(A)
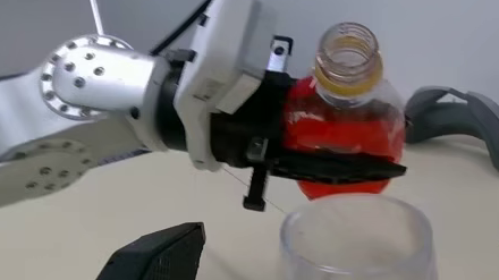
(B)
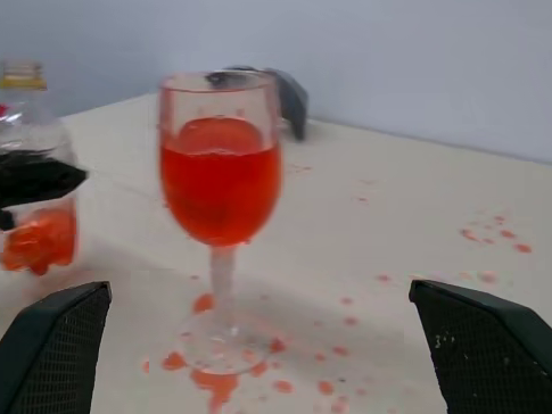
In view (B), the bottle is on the left.
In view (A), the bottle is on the right.
